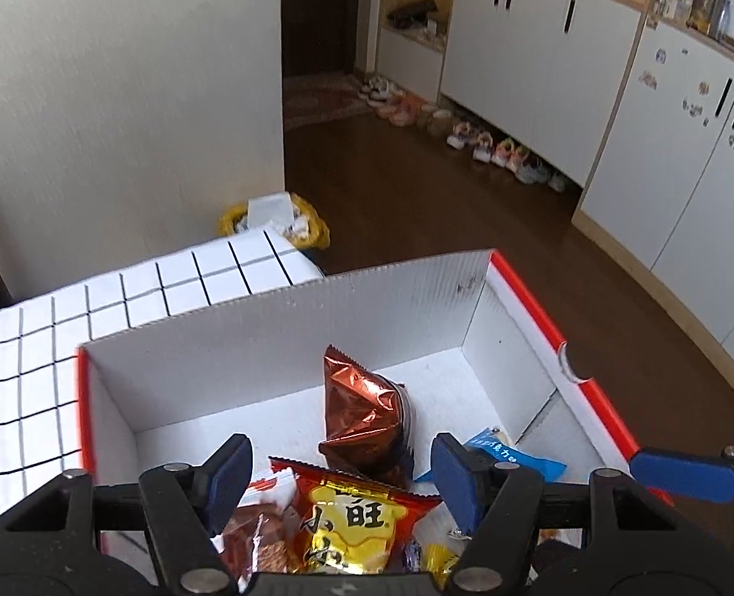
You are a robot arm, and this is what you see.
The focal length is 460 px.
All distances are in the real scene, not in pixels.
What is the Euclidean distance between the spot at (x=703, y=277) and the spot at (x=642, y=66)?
around 29.5 in

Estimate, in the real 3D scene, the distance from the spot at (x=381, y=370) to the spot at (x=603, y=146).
around 62.7 in

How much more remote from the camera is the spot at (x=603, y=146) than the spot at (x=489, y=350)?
around 46.8 in

